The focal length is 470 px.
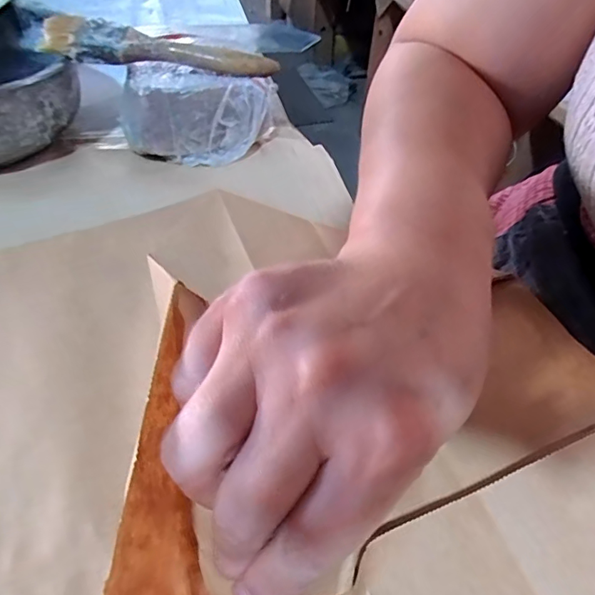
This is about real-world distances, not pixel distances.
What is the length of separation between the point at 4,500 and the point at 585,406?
0.788 ft

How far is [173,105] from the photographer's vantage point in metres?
0.38

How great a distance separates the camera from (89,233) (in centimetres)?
29.8

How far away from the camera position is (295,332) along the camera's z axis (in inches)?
4.83

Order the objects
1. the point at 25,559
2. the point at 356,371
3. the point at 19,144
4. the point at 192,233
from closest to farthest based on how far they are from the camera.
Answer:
the point at 356,371 → the point at 25,559 → the point at 192,233 → the point at 19,144

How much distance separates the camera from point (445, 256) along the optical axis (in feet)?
0.51

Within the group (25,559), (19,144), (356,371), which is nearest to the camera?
(356,371)

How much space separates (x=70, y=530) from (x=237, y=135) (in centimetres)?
32.3

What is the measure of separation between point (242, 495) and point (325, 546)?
0.082 ft

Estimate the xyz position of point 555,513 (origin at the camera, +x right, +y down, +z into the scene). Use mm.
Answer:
(89, 75, 162)

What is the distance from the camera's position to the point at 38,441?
0.21 metres

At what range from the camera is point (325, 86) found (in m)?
2.13

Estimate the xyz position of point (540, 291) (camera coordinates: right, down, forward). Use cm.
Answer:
(14.1, -0.4, 27.5)

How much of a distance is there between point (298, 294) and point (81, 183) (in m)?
0.30

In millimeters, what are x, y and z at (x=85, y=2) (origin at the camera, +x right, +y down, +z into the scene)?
(-324, -451, 734)

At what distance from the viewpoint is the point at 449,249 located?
0.16 m

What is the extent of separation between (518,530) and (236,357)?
11.6 centimetres

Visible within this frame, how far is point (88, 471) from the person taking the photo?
19.6 centimetres

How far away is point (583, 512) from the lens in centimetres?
16.2

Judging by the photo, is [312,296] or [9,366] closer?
[312,296]

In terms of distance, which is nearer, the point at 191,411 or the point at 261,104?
the point at 191,411

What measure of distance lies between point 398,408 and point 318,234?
183 mm
